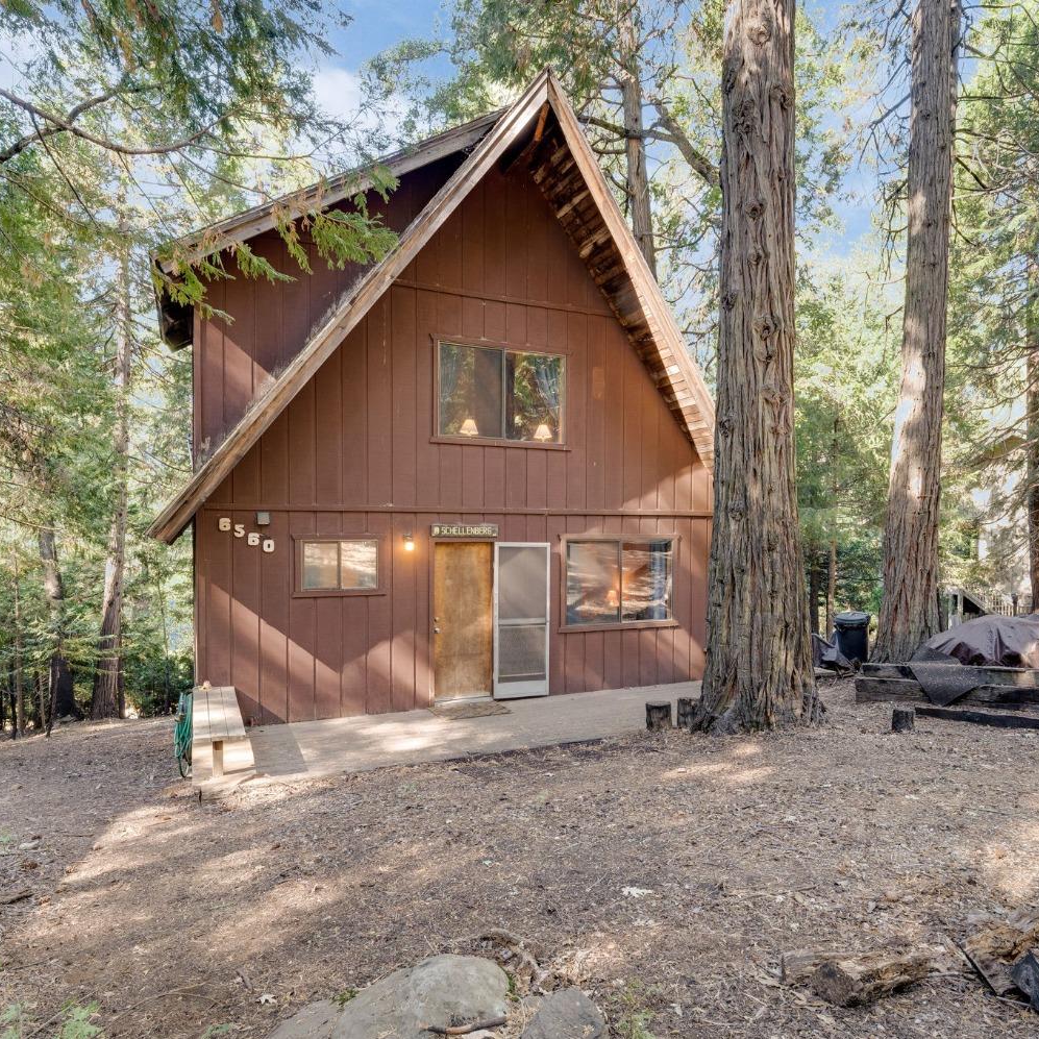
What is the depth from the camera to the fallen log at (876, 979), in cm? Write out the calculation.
Edge pixels: (808, 986), (928, 972)
True size parallel to the image plane ~ 39.0 cm
Size in pixels = sqrt((928 - 808)**2 + (986 - 972)**2) = 121 px
Focal length ~ 720 px
Distance = focal length * true size / size in pixels = 720 * 39.0 / 121 = 232.1 cm
